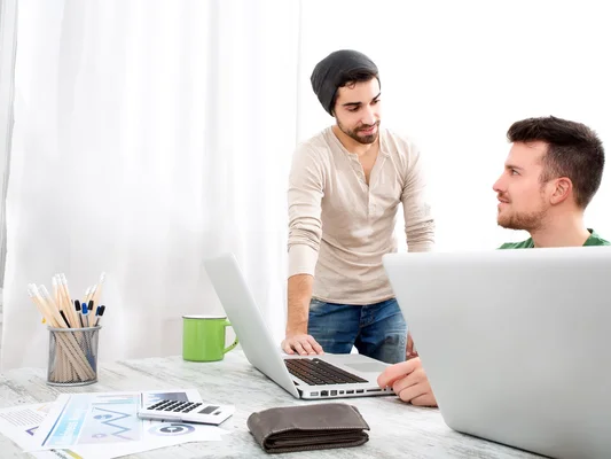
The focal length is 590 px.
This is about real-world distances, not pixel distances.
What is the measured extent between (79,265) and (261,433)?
1.33m

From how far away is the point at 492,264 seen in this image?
1.98 ft

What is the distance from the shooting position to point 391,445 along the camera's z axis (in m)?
0.74

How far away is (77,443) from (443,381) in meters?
0.46

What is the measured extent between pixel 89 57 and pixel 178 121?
13.2 inches

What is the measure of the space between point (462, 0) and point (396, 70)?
17.2 inches

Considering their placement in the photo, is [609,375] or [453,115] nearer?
[609,375]

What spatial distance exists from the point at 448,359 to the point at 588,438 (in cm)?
17

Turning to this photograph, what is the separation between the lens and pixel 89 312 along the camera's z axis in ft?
3.71

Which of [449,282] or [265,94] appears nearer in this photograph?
[449,282]

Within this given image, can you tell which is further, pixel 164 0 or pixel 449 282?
pixel 164 0

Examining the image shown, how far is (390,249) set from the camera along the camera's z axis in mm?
1969

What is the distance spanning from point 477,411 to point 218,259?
2.00 feet

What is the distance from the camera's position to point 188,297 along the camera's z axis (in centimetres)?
203

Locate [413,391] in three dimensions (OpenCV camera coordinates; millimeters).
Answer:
(173, 260, 952)

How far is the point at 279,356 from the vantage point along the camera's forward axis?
39.4 inches

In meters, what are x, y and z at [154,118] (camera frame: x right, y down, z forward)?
(-0.51, -0.37, 2.00)

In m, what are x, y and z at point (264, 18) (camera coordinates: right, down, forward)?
(-0.15, -0.78, 2.20)

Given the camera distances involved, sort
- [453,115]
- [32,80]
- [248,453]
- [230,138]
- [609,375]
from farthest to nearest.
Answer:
[453,115] → [230,138] → [32,80] → [248,453] → [609,375]

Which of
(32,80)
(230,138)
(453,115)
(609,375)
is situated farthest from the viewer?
(453,115)

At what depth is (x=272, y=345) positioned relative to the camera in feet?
3.34

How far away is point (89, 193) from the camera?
187 centimetres

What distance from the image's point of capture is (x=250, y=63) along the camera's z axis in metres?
2.18
